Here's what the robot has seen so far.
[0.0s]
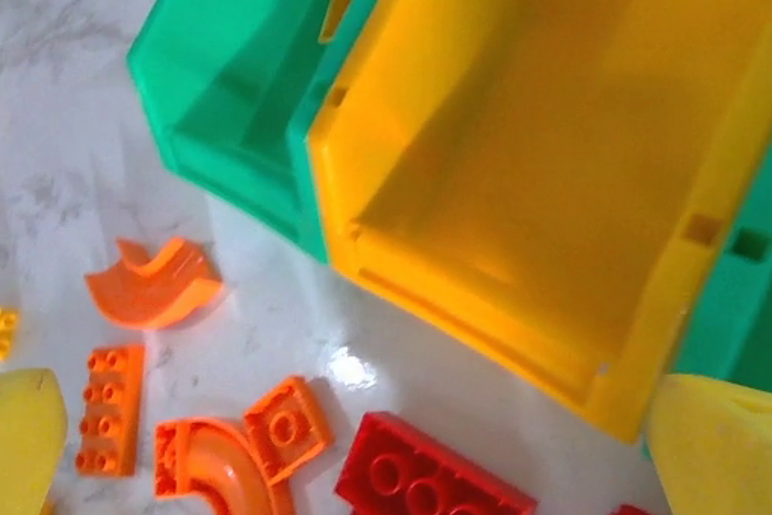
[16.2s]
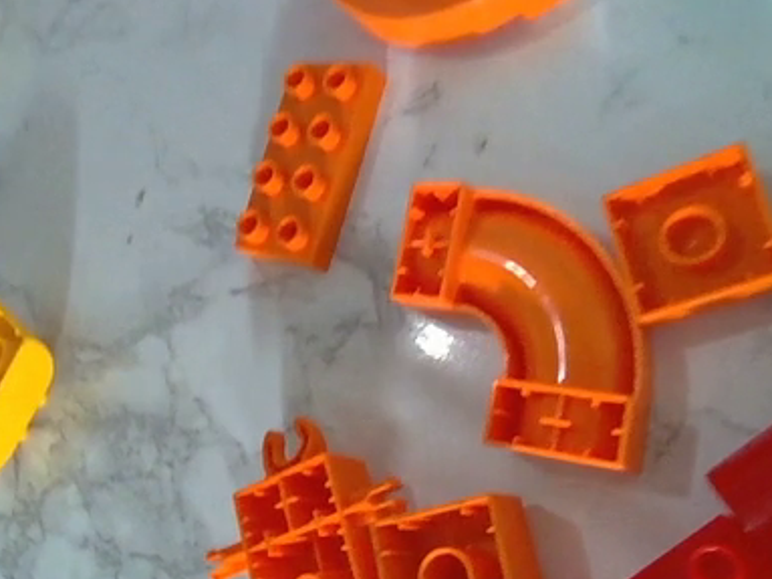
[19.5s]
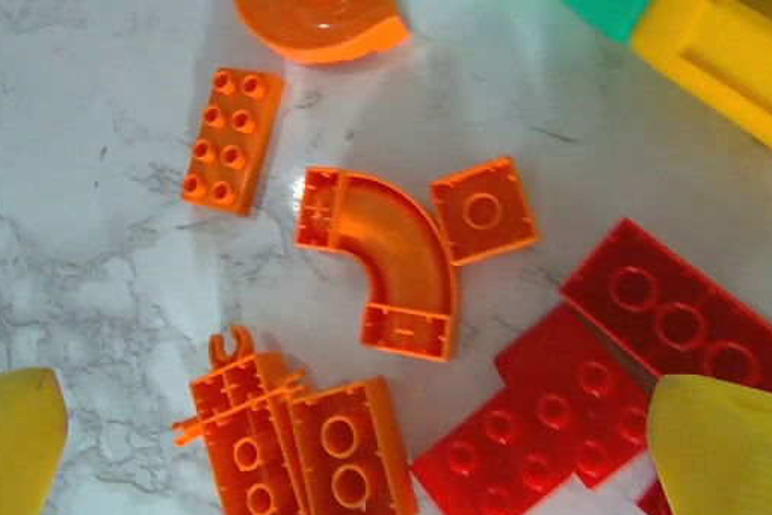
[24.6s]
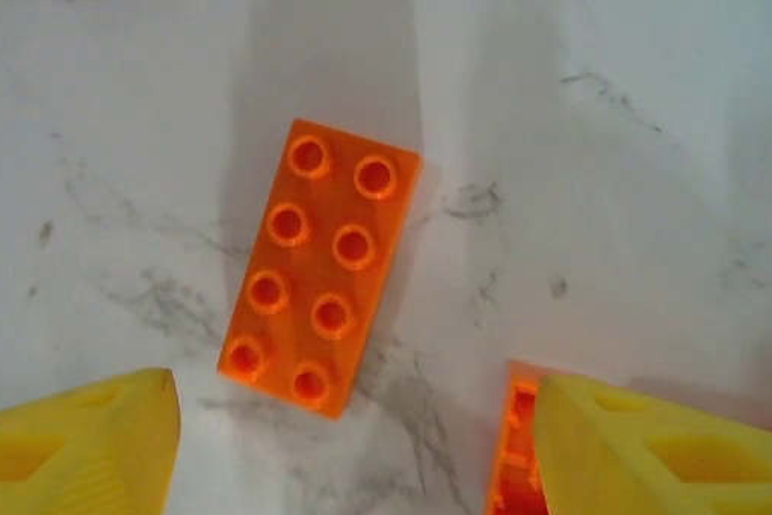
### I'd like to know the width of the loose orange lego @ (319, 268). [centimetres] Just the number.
3.2

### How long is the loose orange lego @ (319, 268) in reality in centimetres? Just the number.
6.2

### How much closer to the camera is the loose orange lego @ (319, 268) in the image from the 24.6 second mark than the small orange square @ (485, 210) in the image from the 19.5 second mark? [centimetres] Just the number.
7.8

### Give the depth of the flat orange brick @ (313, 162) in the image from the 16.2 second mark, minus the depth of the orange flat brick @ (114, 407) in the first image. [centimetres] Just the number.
-6.3

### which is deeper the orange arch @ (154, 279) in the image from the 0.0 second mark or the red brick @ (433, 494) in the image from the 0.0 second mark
orange arch

